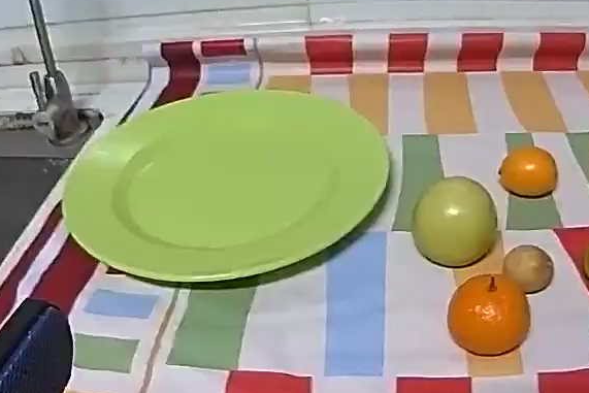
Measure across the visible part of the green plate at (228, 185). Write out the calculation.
Real size ≈ 21.9 cm
Opposite edges: (64, 210), (390, 160)
Size in pixels = √((390 - 64)² + (210 - 160)²) = 330 px
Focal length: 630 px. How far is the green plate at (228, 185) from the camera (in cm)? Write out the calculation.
Distance = focal length · real size / size in pixels = 630 · 21.9 / 330 = 41.8 cm
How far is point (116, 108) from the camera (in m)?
0.561
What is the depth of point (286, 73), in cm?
58.3
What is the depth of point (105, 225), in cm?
37.9
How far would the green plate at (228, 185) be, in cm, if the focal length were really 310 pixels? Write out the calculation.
Distance = focal length · real size / size in pixels = 310 · 21.9 / 330 = 20.6 cm
